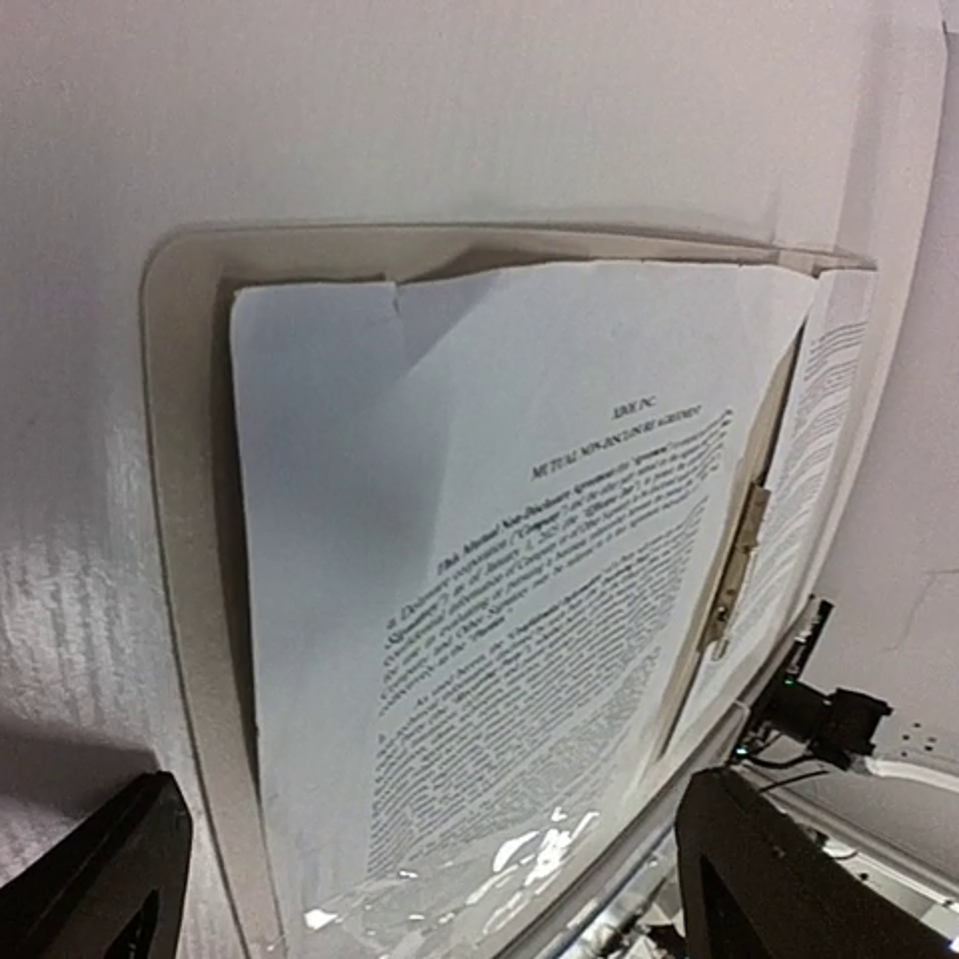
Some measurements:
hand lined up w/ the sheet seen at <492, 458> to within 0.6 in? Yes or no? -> no
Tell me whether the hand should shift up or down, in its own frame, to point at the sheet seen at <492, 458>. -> up
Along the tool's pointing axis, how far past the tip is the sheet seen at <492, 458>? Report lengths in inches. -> 2.6
